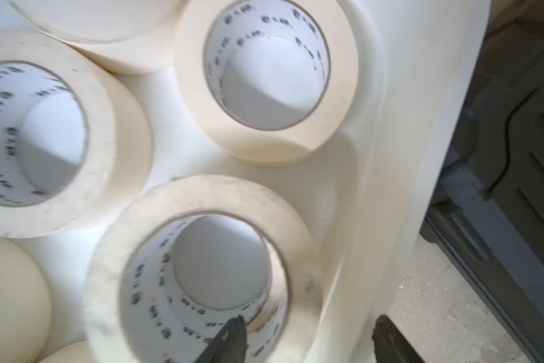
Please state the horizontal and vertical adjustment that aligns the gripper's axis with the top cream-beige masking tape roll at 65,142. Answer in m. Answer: 0.180 metres to the left, 0.045 metres up.
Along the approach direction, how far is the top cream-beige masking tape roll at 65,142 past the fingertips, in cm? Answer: 10.6 centimetres.
